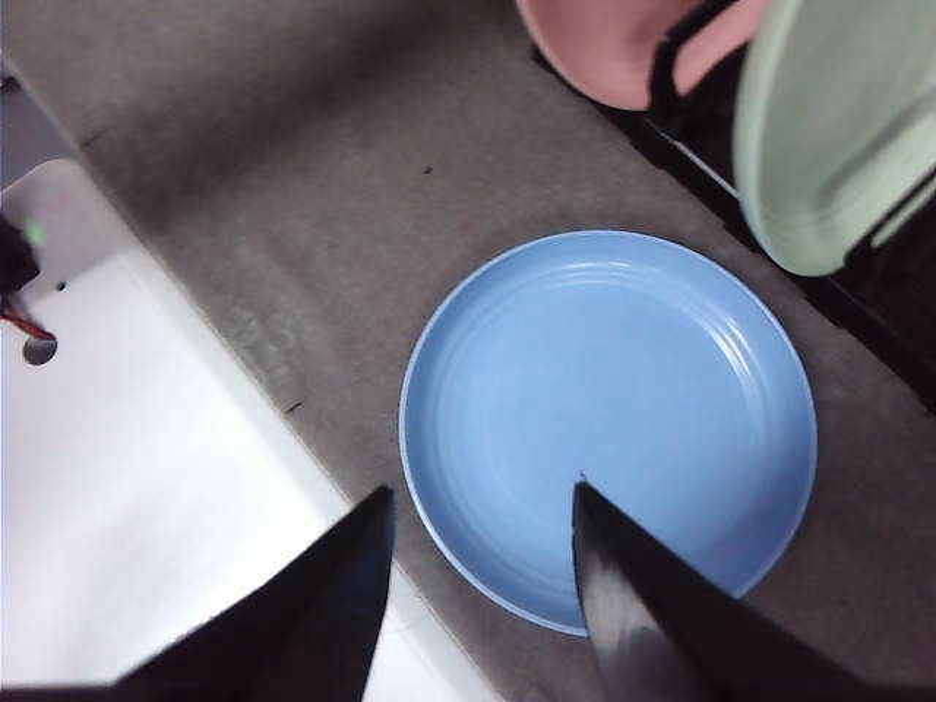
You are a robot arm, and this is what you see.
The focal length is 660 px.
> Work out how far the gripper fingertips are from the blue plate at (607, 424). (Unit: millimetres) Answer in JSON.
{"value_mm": 227}
